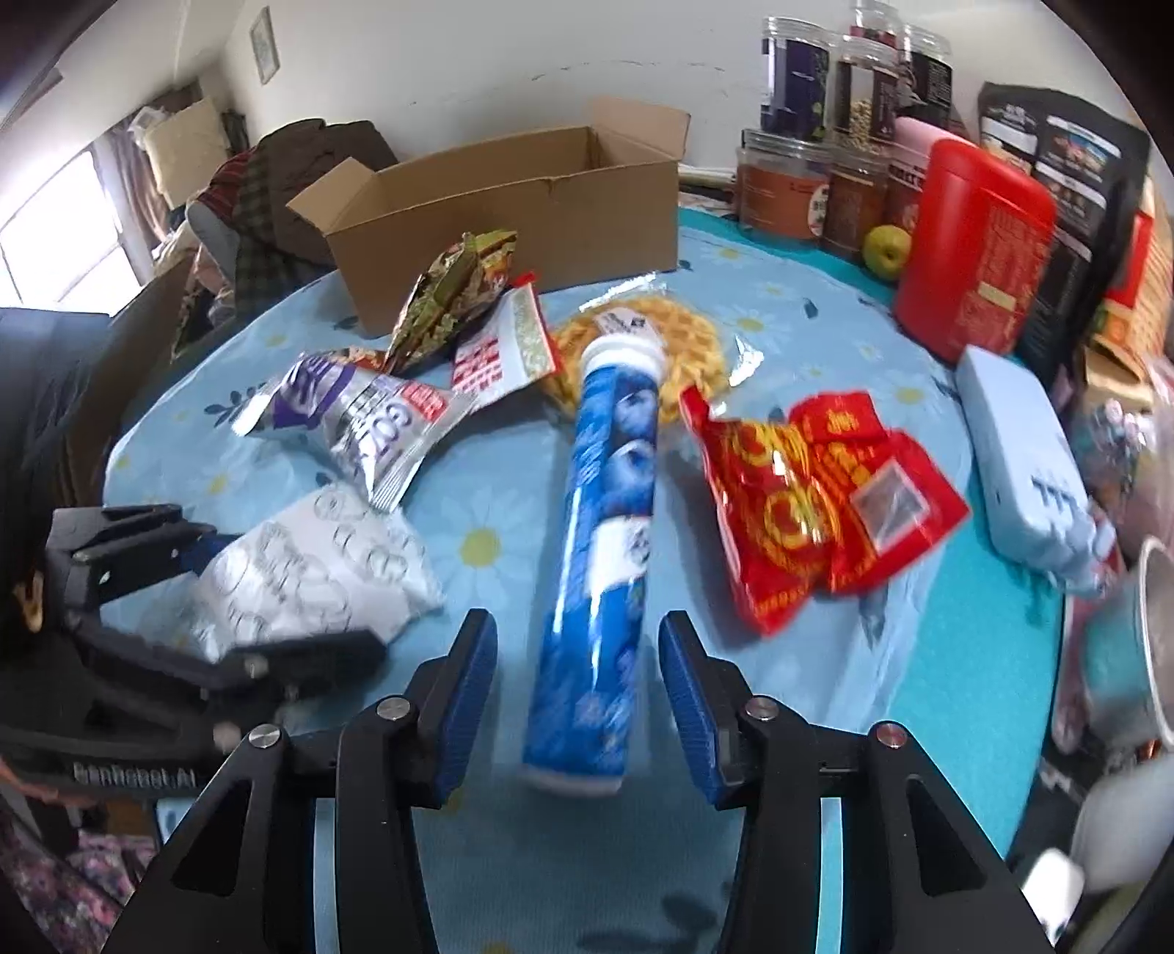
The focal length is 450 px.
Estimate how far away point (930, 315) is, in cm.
21.4
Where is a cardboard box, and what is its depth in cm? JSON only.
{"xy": [588, 197], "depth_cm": 23.5}
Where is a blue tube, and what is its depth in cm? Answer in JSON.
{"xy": [585, 690], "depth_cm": 10.5}
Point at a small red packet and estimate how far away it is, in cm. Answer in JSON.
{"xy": [825, 498], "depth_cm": 13.7}
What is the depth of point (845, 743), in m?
0.07
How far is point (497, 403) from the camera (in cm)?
21.8
